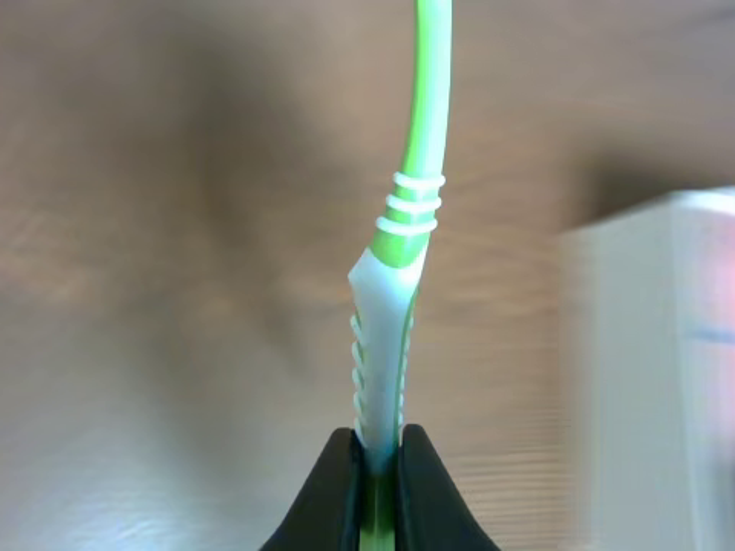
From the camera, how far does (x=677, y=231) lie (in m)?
0.254

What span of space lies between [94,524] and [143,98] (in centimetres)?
19.6

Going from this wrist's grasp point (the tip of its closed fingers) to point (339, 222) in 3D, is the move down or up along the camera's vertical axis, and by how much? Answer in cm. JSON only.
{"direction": "up", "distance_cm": 6.2}

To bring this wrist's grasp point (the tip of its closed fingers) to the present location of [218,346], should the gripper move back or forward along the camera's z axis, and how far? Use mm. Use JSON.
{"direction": "forward", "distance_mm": 141}

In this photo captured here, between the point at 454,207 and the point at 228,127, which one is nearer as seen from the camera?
the point at 228,127

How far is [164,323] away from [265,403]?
0.060 m

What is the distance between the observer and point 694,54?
0.379 meters

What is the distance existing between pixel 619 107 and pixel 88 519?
15.42 inches

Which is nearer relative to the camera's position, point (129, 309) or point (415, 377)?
point (129, 309)

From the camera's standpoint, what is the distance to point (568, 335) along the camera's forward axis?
0.988 ft

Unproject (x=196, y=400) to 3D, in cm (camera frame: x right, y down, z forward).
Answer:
(-7.9, 5.8, 22.9)

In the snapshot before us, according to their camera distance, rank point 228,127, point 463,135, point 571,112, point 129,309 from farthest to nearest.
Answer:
point 571,112 → point 463,135 → point 228,127 → point 129,309

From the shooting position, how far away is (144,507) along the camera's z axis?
0.215 meters

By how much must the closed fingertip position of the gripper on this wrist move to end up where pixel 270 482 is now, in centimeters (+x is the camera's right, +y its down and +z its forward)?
(-4.4, 6.4, 13.8)

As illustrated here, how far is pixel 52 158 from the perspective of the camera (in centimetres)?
22.6

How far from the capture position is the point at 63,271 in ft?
0.720

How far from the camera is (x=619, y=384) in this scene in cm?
27.3

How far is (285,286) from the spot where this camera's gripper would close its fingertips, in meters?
0.163

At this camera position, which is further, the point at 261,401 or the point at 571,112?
the point at 571,112

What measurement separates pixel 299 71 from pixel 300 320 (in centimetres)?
13.6

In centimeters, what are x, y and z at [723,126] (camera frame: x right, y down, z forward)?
(27.2, -11.4, 37.8)

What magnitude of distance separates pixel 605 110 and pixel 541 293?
0.468 ft

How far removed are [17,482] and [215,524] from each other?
83 millimetres

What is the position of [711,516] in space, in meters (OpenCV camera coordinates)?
(0.149, 0.104, 0.214)

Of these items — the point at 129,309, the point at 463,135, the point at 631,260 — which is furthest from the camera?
the point at 463,135

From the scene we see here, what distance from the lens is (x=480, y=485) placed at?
267 mm

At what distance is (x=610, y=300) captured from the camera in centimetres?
29.0
